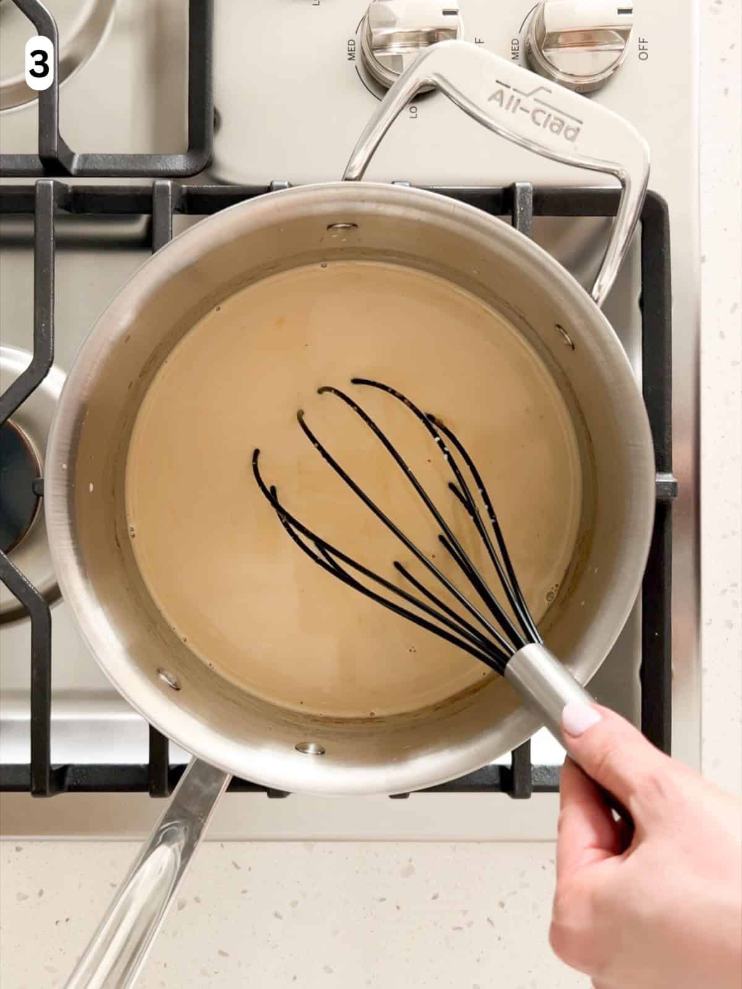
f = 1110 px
The picture puts the black wire whisk near (430, 609) at a depth of 0.427m.
Measured across, the whisk handle near (550, 696) comes to 0.016m.
The saucepan handle near (524, 127) lies at a distance from the black wire whisk near (430, 609) of about 0.179m.
